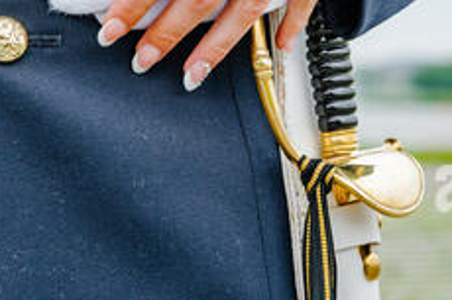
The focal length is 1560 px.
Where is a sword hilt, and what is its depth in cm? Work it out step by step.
Pixel: (333, 89)
Opposite edges: (319, 6), (342, 159)
Apparent size = √((342 − 319)² + (159 − 6)²) = 155 px
True size ≈ 7.7 cm
Distance = focal length × true size ÷ apparent size = 1560 × 7.7 ÷ 155 = 77.5 cm
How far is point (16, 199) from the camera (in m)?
0.719
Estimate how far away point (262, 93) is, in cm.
74.4
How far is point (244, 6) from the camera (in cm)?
72.0
